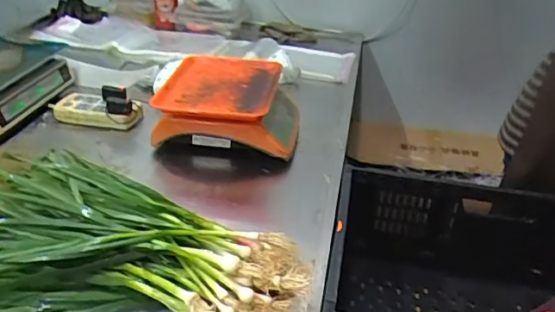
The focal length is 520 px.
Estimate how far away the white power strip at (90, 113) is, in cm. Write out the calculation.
Edges: (48, 105), (142, 117)
Actual size ≈ 21.3 cm
Apparent size = √((142 − 48)² + (117 − 105)²) = 95 px
Depth = focal length × actual size ÷ apparent size = 520 × 21.3 ÷ 95 = 116.6 cm
